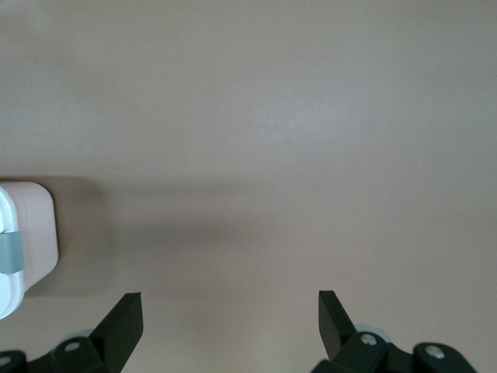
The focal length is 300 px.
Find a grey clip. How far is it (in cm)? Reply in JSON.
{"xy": [11, 241], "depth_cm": 46.6}
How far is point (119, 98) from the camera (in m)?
0.579
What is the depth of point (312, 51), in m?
0.557
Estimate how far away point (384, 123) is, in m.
0.572
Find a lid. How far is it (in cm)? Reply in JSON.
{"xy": [8, 224], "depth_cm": 46.5}
